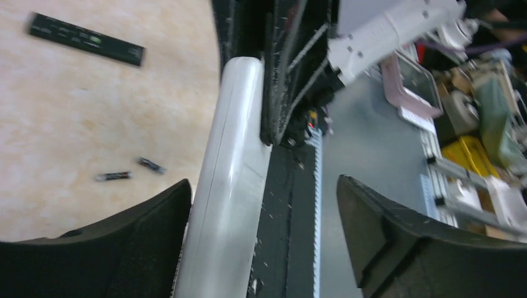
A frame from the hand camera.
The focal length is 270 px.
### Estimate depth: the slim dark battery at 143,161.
385 millimeters

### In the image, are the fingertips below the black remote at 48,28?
yes

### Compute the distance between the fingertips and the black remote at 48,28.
450 millimeters

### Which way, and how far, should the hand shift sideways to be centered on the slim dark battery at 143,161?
179 millimeters to the left

